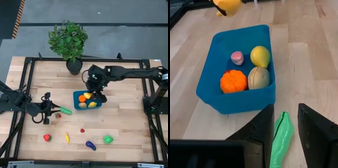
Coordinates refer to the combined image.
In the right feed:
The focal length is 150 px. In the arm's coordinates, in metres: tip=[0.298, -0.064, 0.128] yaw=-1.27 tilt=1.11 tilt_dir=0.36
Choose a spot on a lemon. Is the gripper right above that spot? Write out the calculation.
Lemon: at (260, 55)
Spot straight below the gripper: (287, 166)
Gap right in the image ≈ -0.039 m
Gap up in the image ≈ 0.198 m
Image right, in the arm's axes = (cos(yaw), sin(yaw)) = (cos(-1.27), sin(-1.27)) = (0.296, -0.955)
Image up, in the arm's axes = (-sin(yaw), cos(yaw)) = (0.955, 0.296)
Move = gap right × image right + gap up × image up = -0.039 × (0.296, -0.955) + 0.198 × (0.955, 0.296) = (0.178, 0.096) m
Target = tip + move = (0.298, -0.064) + (0.178, 0.096) = (0.476, 0.032) m
Length of the move = √(0.178² + 0.096²) = 0.202 m
Lined up (within 0.02 m)? 0.202 ≥ 0.02, so no
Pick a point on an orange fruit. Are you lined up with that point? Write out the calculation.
Orange fruit: at (234, 80)
Spot straight below the gripper: (287, 166)
Gap right in the image ≈ -0.086 m
Gap up in the image ≈ 0.135 m
Image right, in the arm's axes = (cos(yaw), sin(yaw)) = (cos(-1.27), sin(-1.27)) = (0.296, -0.955)
Image up, in the arm's axes = (-sin(yaw), cos(yaw)) = (0.955, 0.296)
Move = gap right × image right + gap up × image up = -0.086 × (0.296, -0.955) + 0.135 × (0.955, 0.296) = (0.103, 0.122) m
Target = tip + move = (0.298, -0.064) + (0.103, 0.122) = (0.401, 0.058) m
Length of the move = √(0.103² + 0.122²) = 0.160 m
Lined up (within 0.02 m)? 0.160 ≥ 0.02, so no
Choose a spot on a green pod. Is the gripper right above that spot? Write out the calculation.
Green pod: at (282, 135)
Spot straight below the gripper: (287, 166)
Gap right in the image ≈ -0.004 m
Gap up in the image ≈ 0.031 m
Image right, in the arm's axes = (cos(yaw), sin(yaw)) = (cos(-1.27), sin(-1.27)) = (0.296, -0.955)
Image up, in the arm's axes = (-sin(yaw), cos(yaw)) = (0.955, 0.296)
Move = gap right × image right + gap up × image up = -0.004 × (0.296, -0.955) + 0.031 × (0.955, 0.296) = (0.028, 0.013) m
Target = tip + move = (0.298, -0.064) + (0.028, 0.013) = (0.326, -0.051) m
Length of the move = √(0.028² + 0.013²) = 0.031 m
Lined up (within 0.02 m)? 0.031 ≥ 0.02, so no
